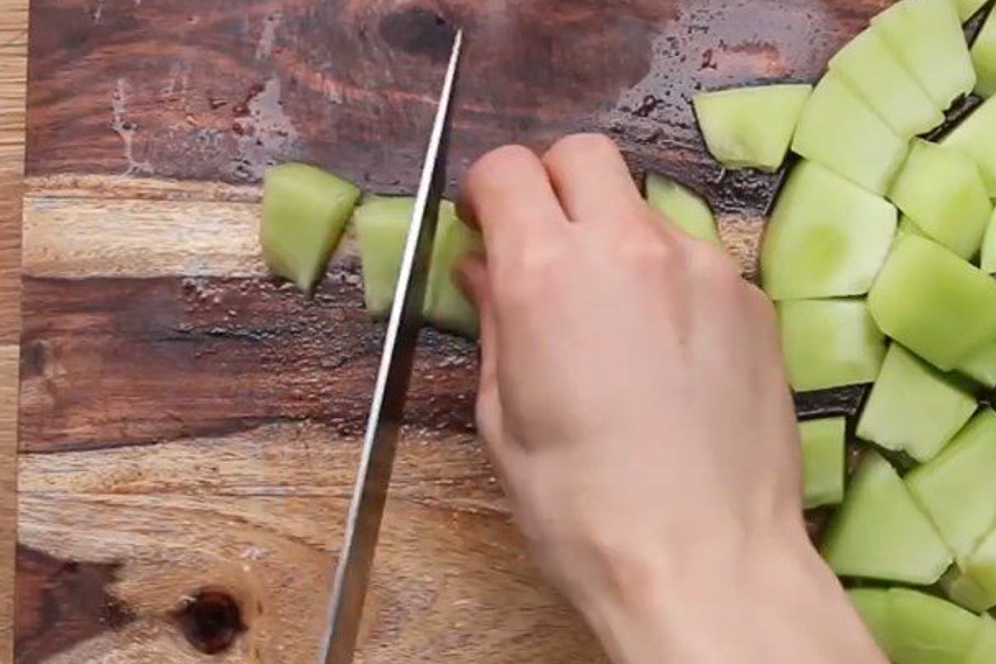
| the surface at (176,12) depth (from camera) (cm) | 75.0 |
| sensor-to-chef's knife at (376,465) distance (cm) | 72.8 |
| 3D dist the pale green melon flesh at (939,302) to the chef's knife at (376,465) (cm) | 15.9 |
| spatial distance the surface at (228,350) to the diced green melon cube at (823,236) (cm) | 16.9 |
